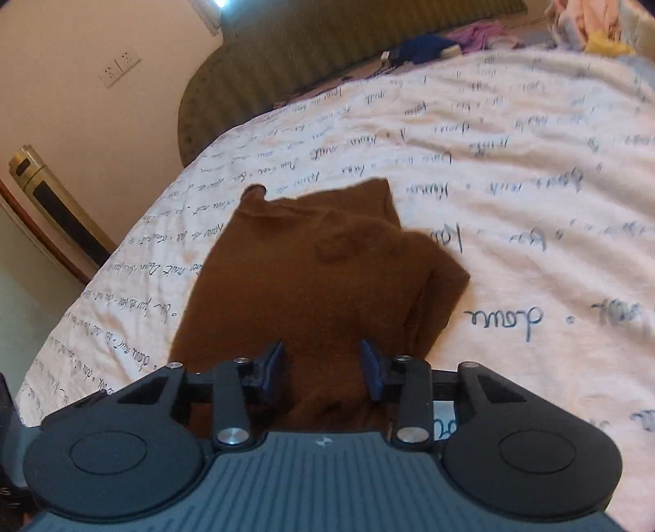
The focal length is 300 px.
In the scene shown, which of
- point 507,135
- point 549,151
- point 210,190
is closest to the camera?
point 549,151

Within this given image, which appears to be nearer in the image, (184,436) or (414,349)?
(184,436)

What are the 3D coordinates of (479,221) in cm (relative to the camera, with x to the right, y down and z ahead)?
(11.2, -3.8, 19.7)

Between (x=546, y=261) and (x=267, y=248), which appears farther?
(x=267, y=248)

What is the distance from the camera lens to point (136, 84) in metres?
0.81

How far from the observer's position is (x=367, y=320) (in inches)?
5.83

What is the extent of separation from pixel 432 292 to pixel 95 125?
1.27m

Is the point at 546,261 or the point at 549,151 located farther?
the point at 549,151

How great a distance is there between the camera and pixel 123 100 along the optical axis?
816 mm

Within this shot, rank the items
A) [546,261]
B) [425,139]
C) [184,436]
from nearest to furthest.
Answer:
[184,436]
[546,261]
[425,139]

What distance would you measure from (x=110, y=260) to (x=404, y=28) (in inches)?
54.23

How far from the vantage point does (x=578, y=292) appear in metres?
0.12

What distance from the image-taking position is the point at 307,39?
90.1cm

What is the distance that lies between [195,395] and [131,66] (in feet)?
4.11

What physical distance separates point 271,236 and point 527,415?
0.20m

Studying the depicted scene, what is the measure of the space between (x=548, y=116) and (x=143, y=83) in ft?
3.97

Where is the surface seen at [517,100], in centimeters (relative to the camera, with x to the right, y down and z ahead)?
(23.6, -21.2, 27.1)

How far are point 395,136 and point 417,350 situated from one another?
10.90 inches

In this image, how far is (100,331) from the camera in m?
0.37

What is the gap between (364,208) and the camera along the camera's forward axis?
0.25 metres

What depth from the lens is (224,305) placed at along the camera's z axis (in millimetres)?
190

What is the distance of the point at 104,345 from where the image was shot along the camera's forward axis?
34.0 centimetres

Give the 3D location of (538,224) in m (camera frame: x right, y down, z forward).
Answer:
(0.144, -0.034, 0.167)
